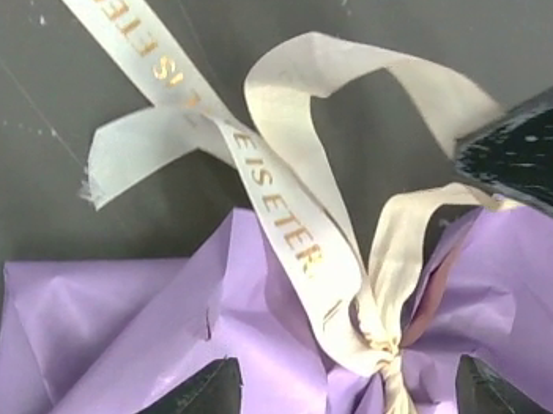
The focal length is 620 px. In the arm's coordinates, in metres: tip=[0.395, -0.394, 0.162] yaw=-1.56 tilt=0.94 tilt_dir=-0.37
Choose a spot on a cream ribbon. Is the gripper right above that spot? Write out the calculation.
Cream ribbon: at (353, 306)
Going straight down, the gripper lands at: (251, 345)
Offset right in the image: about 0.047 m
Offset up in the image: about 0.011 m
Image right, in the arm's axes = (cos(yaw), sin(yaw)) = (cos(-1.56), sin(-1.56)) = (0.011, -1.000)
Image up, in the arm's axes = (-sin(yaw), cos(yaw)) = (1.000, 0.011)
Move = offset right * image right + offset up * image up = 0.047 * (0.011, -1.000) + 0.011 * (1.000, 0.011) = (0.012, -0.047) m
Goal = tip + move = (0.395, -0.394) + (0.012, -0.047) = (0.407, -0.441) m
Distance to move = sqrt(0.012^2 + (-0.047)^2) = 0.049 m
Lined up (within 0.02 m)? 0.049 >= 0.02, so no
